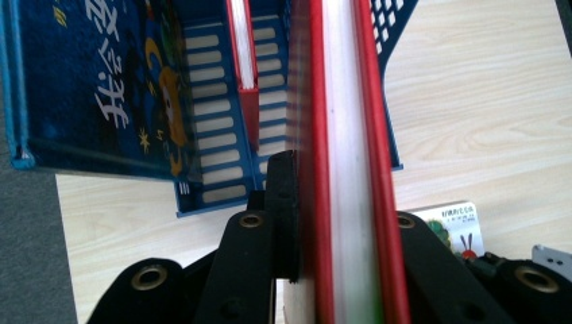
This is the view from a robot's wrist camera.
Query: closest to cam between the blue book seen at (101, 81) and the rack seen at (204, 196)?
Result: the blue book
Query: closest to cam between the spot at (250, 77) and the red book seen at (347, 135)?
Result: the red book seen at (347, 135)
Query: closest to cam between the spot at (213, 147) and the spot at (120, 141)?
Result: the spot at (120, 141)
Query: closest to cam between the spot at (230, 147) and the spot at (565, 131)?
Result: the spot at (230, 147)
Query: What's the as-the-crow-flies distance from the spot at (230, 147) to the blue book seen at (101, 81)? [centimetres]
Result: about 24.9 cm
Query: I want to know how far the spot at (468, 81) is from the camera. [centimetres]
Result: about 45.5 cm
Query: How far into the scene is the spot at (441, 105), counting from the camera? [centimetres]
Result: about 44.6 cm
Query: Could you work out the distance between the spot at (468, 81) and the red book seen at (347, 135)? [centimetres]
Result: about 49.5 cm
